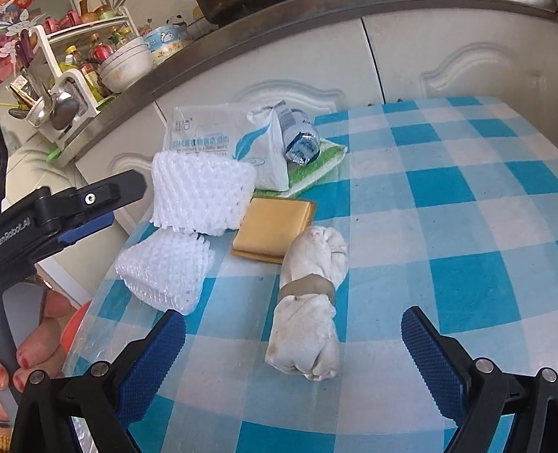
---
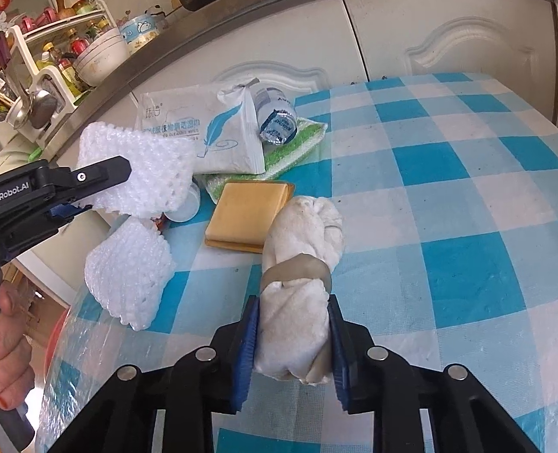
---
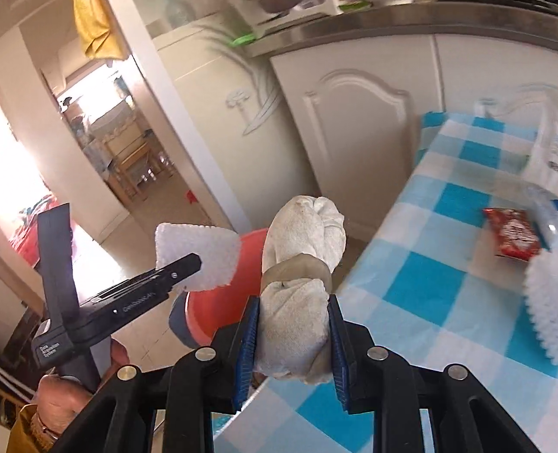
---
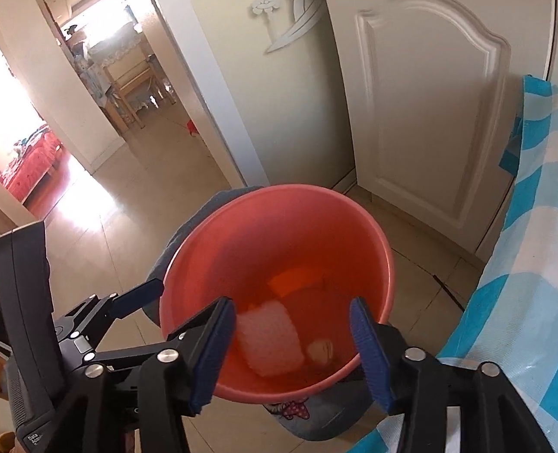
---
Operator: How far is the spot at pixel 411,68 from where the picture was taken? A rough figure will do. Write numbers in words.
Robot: Three hundred sixty-three millimetres.
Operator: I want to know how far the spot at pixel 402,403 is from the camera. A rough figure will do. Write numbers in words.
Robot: Fifty-eight millimetres.
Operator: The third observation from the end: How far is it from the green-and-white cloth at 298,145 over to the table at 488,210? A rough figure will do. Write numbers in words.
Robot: One hundred sixty-nine millimetres.
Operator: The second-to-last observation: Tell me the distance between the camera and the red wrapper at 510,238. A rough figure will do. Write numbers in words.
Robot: One hundred sixty-one millimetres.
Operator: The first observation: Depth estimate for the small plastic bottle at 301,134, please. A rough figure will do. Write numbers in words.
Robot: Two hundred thirty-five millimetres.
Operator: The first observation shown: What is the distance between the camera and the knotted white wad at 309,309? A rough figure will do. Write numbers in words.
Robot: One hundred thirty-one millimetres.
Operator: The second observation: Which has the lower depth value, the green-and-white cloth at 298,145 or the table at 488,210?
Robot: The table.
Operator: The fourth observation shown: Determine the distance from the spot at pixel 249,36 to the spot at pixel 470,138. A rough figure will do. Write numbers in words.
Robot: Four hundred fifty-seven millimetres.
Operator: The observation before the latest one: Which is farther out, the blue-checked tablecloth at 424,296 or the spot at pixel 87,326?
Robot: The blue-checked tablecloth at 424,296.
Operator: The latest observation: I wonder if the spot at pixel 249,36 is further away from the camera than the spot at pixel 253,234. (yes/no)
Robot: Yes.
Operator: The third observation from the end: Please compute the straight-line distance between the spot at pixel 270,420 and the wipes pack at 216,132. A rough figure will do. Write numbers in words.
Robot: Two hundred nineteen millimetres.
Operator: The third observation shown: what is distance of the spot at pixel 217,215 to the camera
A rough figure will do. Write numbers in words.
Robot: Seven hundred ninety-nine millimetres.
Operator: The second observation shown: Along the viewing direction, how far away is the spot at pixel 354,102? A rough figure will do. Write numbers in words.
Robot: Three hundred seventeen millimetres.
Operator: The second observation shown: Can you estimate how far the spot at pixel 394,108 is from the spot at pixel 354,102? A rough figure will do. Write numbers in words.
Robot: Sixty-three millimetres.
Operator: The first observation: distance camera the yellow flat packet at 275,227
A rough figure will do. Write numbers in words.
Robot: Two hundred twenty millimetres.
